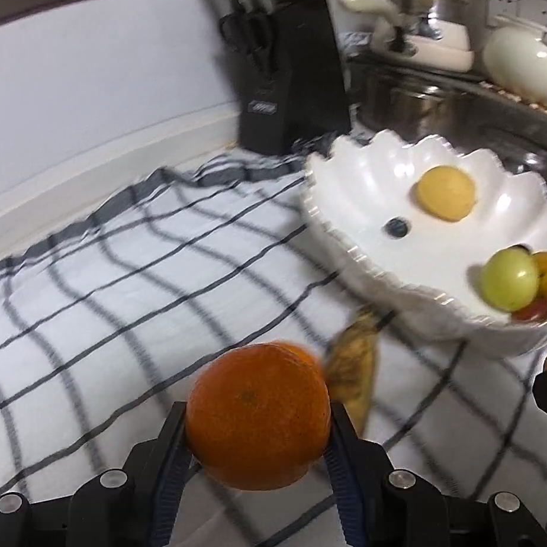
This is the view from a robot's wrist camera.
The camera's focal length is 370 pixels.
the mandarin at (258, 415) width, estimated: 0.043m
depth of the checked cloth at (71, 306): 0.273m
